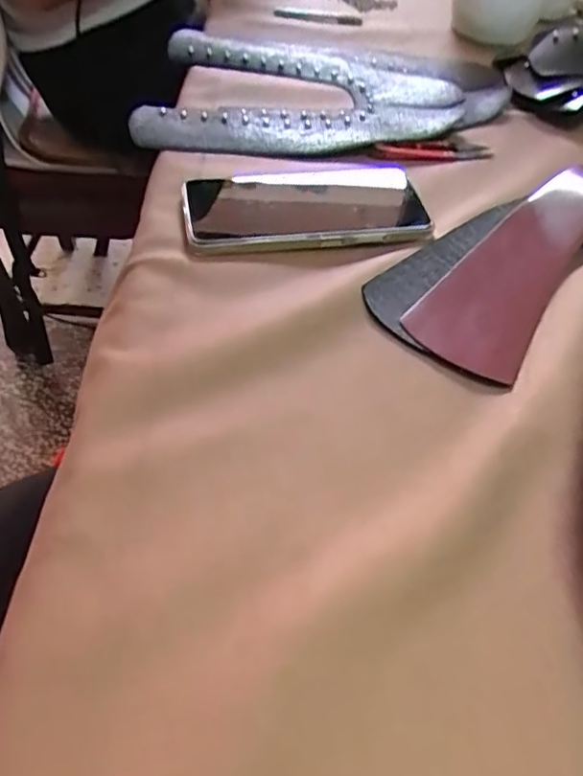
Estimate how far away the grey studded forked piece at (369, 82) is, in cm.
54.7
